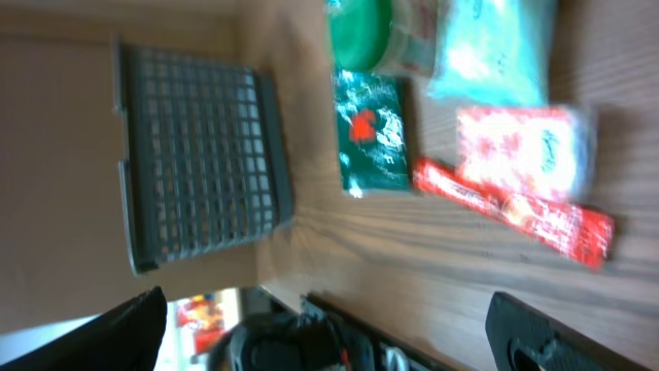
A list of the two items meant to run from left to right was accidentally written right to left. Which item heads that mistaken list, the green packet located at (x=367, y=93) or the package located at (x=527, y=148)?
the package
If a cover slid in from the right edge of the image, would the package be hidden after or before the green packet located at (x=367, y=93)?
before
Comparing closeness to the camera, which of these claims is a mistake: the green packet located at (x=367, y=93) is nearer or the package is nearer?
the green packet is nearer
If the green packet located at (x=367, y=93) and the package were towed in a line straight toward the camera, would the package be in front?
yes
